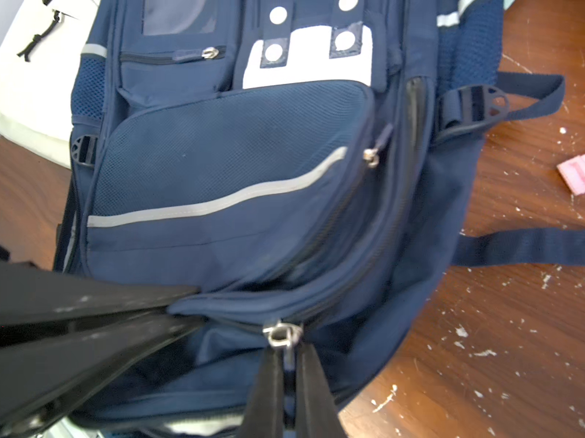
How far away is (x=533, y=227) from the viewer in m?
0.201

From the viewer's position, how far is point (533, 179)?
21.1 centimetres

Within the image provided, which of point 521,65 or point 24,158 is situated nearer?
point 521,65

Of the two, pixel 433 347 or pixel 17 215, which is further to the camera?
pixel 17 215

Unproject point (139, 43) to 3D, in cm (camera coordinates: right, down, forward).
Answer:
(-13.9, -14.8, 20.9)

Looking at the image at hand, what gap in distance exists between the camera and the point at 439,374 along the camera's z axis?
19.8 cm

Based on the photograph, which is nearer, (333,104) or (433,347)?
(333,104)

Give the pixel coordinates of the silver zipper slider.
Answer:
(281, 334)

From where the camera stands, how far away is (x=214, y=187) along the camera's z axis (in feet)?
0.453

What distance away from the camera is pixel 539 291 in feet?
0.674

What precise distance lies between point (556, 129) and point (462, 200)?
14.3 centimetres

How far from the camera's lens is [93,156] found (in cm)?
19.2

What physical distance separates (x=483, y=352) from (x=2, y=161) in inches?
28.56

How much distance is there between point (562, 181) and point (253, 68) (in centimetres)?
24.7

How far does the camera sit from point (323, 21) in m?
0.169

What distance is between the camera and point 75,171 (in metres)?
0.196

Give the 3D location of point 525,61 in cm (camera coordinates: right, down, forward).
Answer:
(18.9, -12.1, 21.7)

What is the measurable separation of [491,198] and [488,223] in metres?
0.019
